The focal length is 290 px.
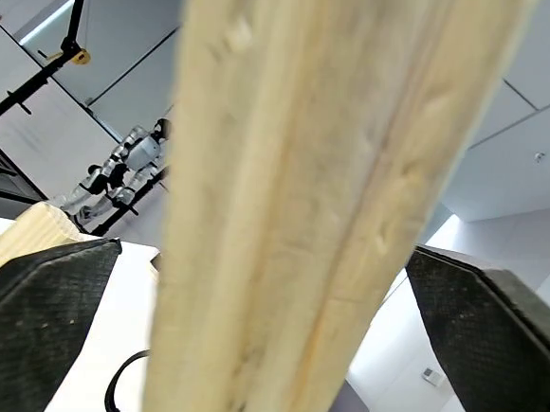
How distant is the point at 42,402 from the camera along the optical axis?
0.057 m

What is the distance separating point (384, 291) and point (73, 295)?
0.073 metres

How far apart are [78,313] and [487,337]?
0.095 meters

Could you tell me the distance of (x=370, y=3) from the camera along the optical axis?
0.039 meters

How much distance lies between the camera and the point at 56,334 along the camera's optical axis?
63 millimetres

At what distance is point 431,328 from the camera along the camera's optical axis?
76 millimetres

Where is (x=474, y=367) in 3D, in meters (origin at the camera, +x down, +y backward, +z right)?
(0.035, -0.061, 0.043)

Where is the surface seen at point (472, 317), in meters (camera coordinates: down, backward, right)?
(0.025, -0.063, 0.043)

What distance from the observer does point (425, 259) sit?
8.1 cm

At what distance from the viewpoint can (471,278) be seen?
2.52 inches

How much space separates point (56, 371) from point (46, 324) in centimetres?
1.2

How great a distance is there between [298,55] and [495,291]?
0.194 ft

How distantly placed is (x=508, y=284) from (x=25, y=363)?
10.0cm

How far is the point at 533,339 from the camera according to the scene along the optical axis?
0.164 feet

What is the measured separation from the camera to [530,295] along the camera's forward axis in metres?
0.058

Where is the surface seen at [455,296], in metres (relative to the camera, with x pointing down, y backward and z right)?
(0.022, -0.068, 0.043)

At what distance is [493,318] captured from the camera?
5.8cm
